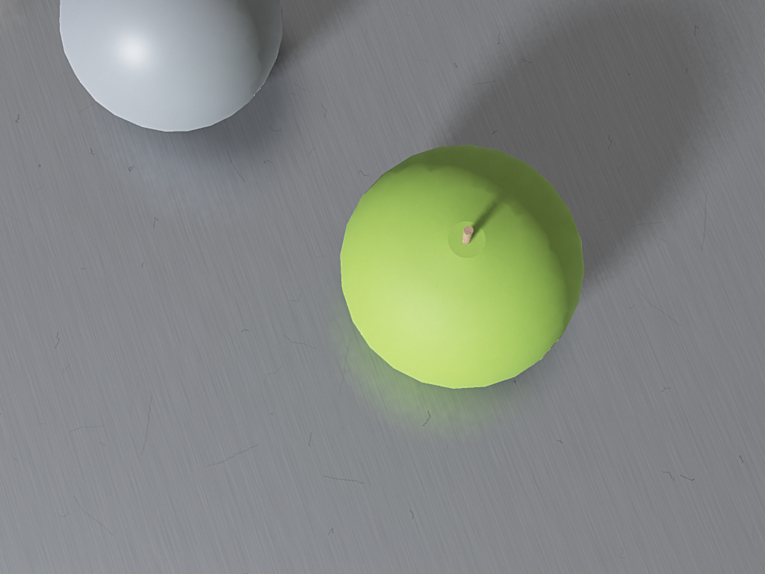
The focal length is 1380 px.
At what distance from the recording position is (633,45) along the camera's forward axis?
0.451 m

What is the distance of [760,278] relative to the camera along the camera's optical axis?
1.424ft

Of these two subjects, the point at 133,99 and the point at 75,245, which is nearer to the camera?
the point at 133,99

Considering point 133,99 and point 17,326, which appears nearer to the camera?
point 133,99

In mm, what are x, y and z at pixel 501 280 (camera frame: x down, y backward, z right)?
(-2, -370, 32)

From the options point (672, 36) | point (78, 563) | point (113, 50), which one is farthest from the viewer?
point (672, 36)

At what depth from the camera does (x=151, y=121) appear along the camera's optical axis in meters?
0.410

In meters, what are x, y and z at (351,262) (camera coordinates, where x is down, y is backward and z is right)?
(-0.007, -0.388, -0.009)

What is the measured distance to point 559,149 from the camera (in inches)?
17.47

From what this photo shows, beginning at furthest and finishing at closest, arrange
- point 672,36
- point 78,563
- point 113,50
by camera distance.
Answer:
point 672,36
point 78,563
point 113,50

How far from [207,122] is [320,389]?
89mm

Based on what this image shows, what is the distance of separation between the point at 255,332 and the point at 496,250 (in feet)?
0.316

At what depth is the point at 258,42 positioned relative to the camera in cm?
40.3

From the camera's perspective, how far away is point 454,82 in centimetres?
44.9

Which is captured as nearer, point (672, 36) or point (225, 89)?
point (225, 89)

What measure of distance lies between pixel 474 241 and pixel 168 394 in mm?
117

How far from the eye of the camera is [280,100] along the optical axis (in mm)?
448

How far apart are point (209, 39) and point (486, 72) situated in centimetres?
10.1

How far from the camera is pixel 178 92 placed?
0.397m

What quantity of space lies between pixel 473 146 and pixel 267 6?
0.074 m

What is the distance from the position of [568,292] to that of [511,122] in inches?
3.26

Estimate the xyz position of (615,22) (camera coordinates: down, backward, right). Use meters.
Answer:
(-0.087, -0.452, 0.076)

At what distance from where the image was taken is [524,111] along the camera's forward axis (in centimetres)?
44.6
